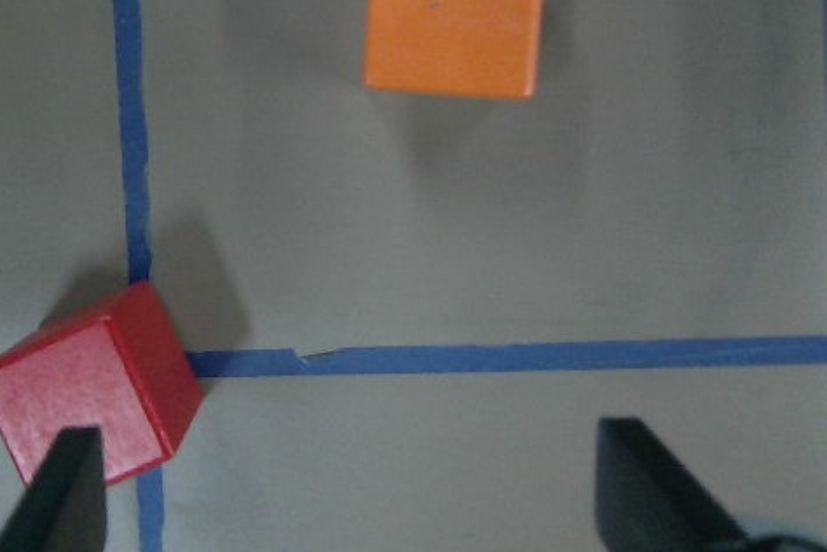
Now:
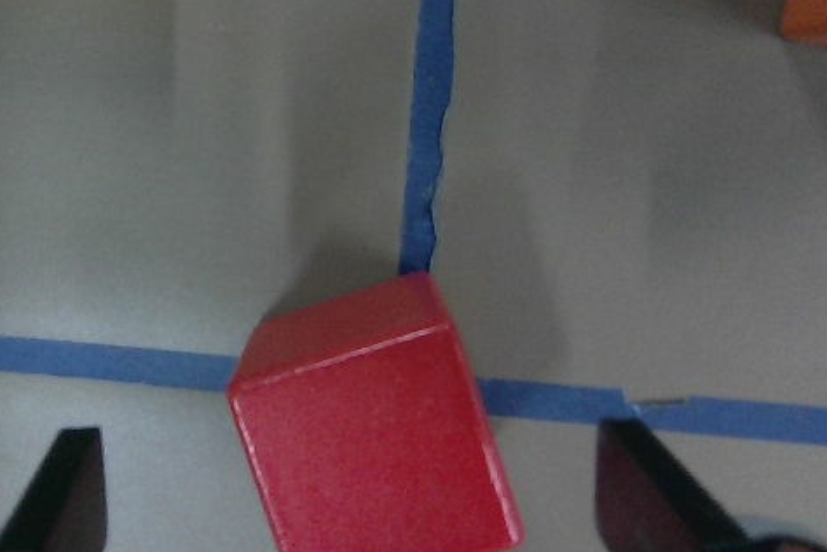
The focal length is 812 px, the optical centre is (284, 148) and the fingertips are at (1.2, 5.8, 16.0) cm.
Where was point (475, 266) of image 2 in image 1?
[181, 272]
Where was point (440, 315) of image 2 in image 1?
[129, 307]
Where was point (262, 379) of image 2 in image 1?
[0, 366]
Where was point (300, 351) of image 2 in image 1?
[29, 343]
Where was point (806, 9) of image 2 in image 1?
[377, 69]
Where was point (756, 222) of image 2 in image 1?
[366, 220]
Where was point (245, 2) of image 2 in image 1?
out of view
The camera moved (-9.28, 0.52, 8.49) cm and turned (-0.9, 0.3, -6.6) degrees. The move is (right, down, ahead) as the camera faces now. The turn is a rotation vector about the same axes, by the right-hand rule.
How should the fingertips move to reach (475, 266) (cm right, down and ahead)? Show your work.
In image 1: (181, 272)
Lens distortion: small
Without the rotation = (181, 272) rotated by (0.9, -0.3, 6.6) degrees = (164, 246)
Shift in x = 164 - 475 = -311 px
Pixels from centre = 164 - 284 = -120 px
Depth = (focal length * move right - pixels from centre * move ahead) / shift = (812 * (-9.28) - (-120) * 8.49) / (-311) = (-7535.36 - (-1018.8)) / (-311) = -6516.56 / (-311) = 21.0 cm
Right of the camera = (x - centre x) * depth / focal length = (475 - 284) * 21.0 / 812 = 4.9 cm
Down from the camera = (y - centre y) * depth / focal length = (266 - 148) * 21.0 / 812 = 3.1 cm
From the fingertips = (right, down, depth) - fingertips = (4.9, 3.1, 21.0) - (1.2, 5.8, 16.0) = (3.7, -2.7, 5.0) cm
Between the fingers? no
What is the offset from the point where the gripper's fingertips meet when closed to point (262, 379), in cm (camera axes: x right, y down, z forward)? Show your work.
In image 1: (0, 366)
Lens distortion: small
Without the rotation = (0, 366) rotated by (0.9, -0.3, 6.6) degrees = (-26, 319)
Shift in x = -26 - 262 = -288 px
Pixels from centre = -26 - 284 = -310 px
Depth = (focal length * move right - pixels from centre * move ahead) / shift = (812 * (-9.28) - (-310) * 8.49) / (-288) = (-7535.36 - (-2631.9)) / (-288) = -4903.46 / (-288) = 17.0 cm
Right of the camera = (x - centre x) * depth / focal length = (262 - 284) * 17.0 / 812 = -0.5 cm
Down from the camera = (y - centre y) * depth / focal length = (379 - 148) * 17.0 / 812 = 4.8 cm
From the fingertips = (right, down, depth) - fingertips = (-0.5, 4.8, 17.0) - (1.2, 5.8, 16.0) = (-1.7, -1.0, 1.0) cm
Between the fingers? maybe
